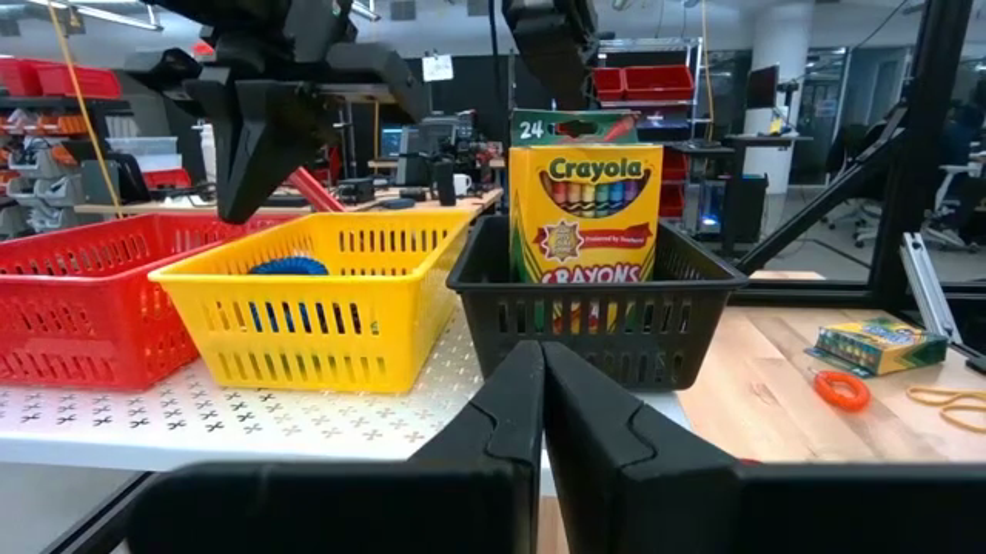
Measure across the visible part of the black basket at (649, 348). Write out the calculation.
True size ≈ 10.0 cm
Edge pixels: (462, 299), (723, 309)
Apparent size = √((723 − 462)² + (309 − 299)²) = 261 px
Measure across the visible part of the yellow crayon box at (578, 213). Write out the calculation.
True size ≈ 7.3 cm
Edge pixels: (510, 213), (657, 213)
Apparent size = 657 − 510 = 147 px
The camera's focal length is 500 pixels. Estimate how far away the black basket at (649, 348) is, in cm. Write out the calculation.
Distance from the camera = focal length × true size ÷ apparent size = 500 × 10.0 ÷ 261 = 19.2 cm
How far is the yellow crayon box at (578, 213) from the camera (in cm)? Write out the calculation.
Distance from the camera = focal length × true size ÷ apparent size = 500 × 7.3 ÷ 147 = 24.8 cm
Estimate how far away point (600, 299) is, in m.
0.188
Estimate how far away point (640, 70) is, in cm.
413.1
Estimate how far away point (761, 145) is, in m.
3.552
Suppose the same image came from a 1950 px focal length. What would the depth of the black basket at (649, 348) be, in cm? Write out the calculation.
Distance from the camera = focal length × true size ÷ apparent size = 1950 × 10.0 ÷ 261 = 74.7 cm
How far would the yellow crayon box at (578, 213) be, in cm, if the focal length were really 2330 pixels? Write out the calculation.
Distance from the camera = focal length × true size ÷ apparent size = 2330 × 7.3 ÷ 147 = 115.7 cm
